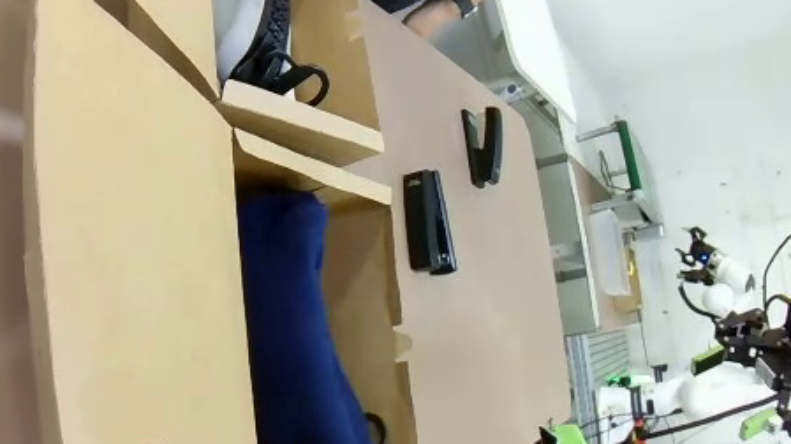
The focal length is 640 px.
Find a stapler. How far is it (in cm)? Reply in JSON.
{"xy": [425, 212], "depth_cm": 70.9}
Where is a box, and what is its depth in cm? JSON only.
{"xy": [136, 170], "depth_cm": 23.4}
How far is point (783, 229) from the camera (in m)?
2.62
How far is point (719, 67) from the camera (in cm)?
271.0
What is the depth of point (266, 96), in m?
0.38
